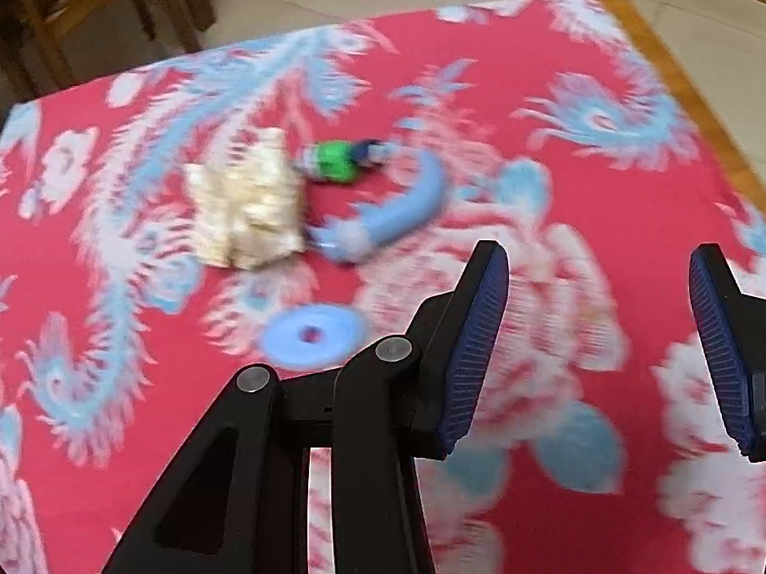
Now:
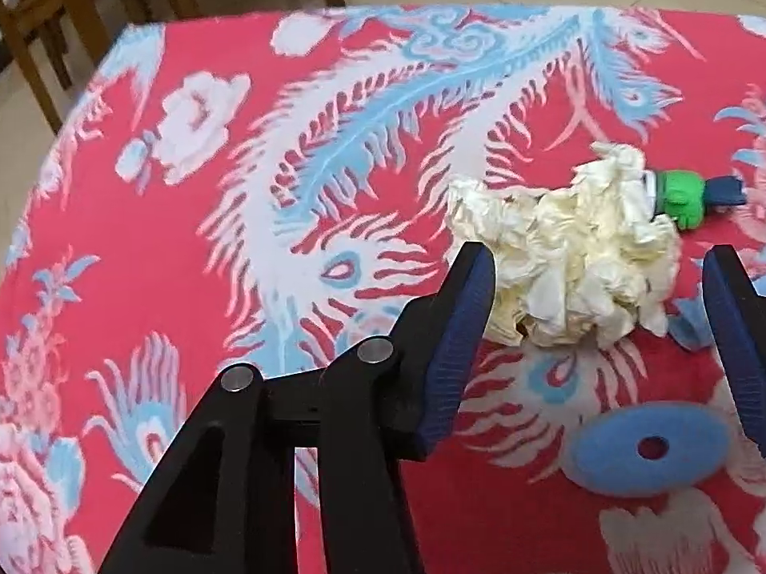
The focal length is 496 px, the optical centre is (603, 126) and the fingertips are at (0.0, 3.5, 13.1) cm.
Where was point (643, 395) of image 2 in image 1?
[314, 299]
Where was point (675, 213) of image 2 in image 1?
[327, 171]
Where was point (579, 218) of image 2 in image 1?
[242, 181]
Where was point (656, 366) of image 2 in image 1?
[323, 279]
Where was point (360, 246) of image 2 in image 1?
[158, 226]
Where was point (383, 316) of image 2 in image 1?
[170, 268]
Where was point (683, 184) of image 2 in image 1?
[331, 150]
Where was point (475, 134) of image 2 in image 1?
[222, 139]
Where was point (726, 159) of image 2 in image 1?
[389, 127]
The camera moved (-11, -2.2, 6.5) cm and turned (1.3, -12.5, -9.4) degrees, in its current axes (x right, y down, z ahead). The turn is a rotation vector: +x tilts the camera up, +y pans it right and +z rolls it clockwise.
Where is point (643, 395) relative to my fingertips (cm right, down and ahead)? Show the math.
Match in image 1: (314, 299)
Lens distortion: too large to triangulate
Depth ≈ 13.8 cm
Right of the camera ≈ 1.3 cm
Down from the camera ≈ 8.4 cm
Offset = (right, down, depth) − fingertips = (1.3, 8.4, 13.8) − (0.0, 3.5, 13.1) = (1.3, 4.9, 0.7) cm
Is that point where the fingertips would close? no
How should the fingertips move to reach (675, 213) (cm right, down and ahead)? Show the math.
Match in image 1: (327, 171)
Lens distortion: too large to triangulate
Depth ≈ 16.9 cm
Right of the camera = (x − centre x) × depth / focal length = (675 − 603) × 16.9 / 496 = 2.5 cm
Down from the camera = (y − centre y) × depth / focal length = (213 − 126) × 16.9 / 496 = 3.0 cm
Offset = (right, down, depth) − fingertips = (2.5, 3.0, 16.9) − (0.0, 3.5, 13.1) = (2.5, -0.5, 3.8) cm
Is that point where the fingertips would close? no
